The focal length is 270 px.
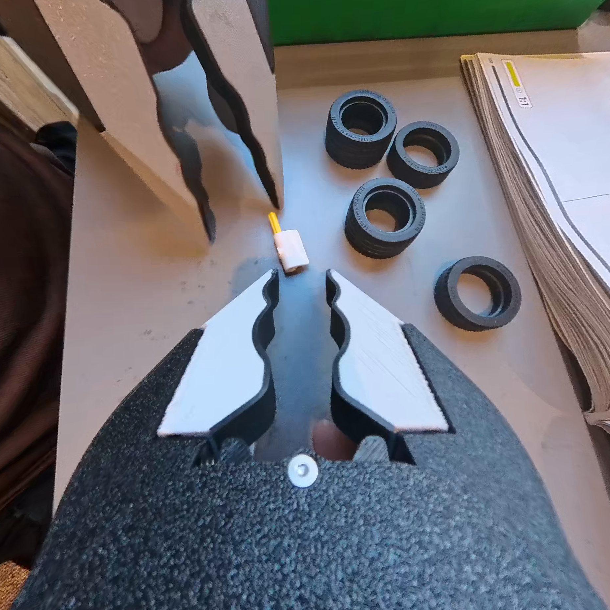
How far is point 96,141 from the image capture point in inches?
6.98

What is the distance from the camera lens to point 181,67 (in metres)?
0.20

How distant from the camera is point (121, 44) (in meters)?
0.10

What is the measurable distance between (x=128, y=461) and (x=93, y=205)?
17.4 centimetres

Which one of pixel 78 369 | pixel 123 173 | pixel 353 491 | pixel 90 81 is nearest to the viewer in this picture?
pixel 353 491

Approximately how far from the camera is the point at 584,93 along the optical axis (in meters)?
0.19

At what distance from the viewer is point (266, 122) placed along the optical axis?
0.14 meters

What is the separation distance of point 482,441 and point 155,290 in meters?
0.16

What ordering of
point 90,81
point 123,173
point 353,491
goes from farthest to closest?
1. point 123,173
2. point 90,81
3. point 353,491

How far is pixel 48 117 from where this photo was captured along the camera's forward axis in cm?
60.9

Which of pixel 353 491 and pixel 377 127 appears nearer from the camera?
pixel 353 491

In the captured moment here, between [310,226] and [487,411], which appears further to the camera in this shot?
[310,226]

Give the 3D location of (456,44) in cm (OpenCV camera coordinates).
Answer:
(12.3, -21.2, 21.1)

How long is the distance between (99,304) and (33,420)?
0.09 meters

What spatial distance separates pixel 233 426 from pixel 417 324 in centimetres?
12.5

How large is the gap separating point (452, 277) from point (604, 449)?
0.396 ft

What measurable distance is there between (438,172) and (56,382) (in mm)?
277

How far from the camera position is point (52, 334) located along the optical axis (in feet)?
0.54

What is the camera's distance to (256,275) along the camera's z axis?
0.523ft

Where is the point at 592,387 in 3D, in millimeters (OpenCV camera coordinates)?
(152, 43, 141)

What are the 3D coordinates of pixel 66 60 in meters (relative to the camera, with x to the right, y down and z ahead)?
(-0.085, -0.088, 0.094)

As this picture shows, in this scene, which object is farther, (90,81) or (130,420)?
(90,81)

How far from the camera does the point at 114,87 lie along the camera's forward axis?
10.3 cm
